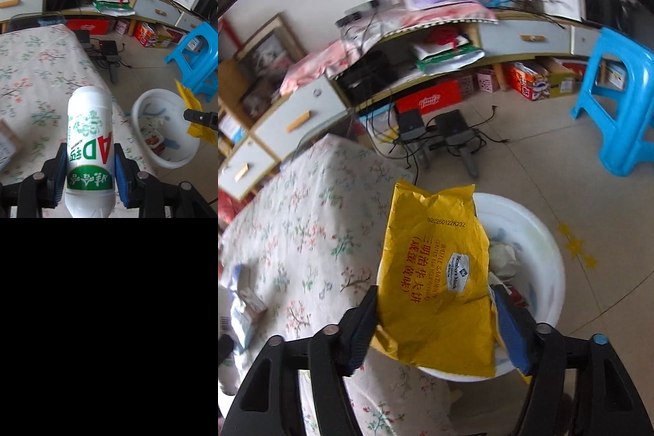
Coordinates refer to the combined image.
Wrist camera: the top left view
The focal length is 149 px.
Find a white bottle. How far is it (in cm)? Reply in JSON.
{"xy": [89, 128], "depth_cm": 9.9}
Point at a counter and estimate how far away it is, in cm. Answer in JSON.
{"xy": [23, 68], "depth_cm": 27.1}
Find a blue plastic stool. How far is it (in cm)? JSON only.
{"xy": [206, 56], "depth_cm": 62.1}
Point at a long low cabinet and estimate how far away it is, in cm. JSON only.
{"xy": [3, 5], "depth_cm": 47.2}
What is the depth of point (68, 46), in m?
0.32
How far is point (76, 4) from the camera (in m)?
0.65
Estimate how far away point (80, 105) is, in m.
0.11
